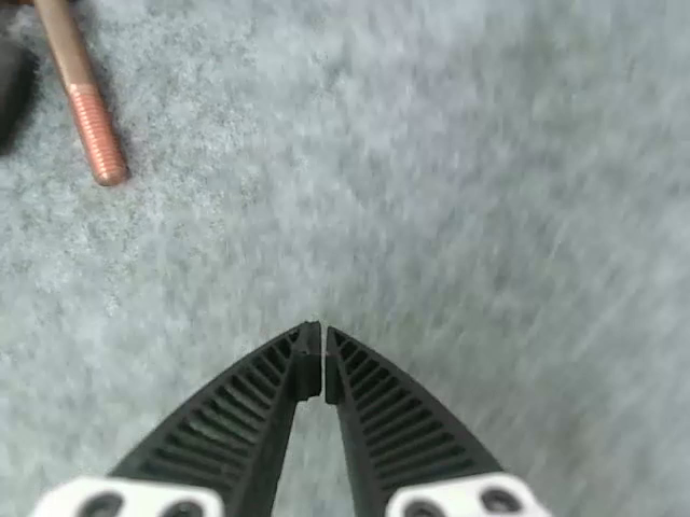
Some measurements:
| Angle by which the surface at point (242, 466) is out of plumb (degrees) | 24 deg |
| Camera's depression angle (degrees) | 83 deg |
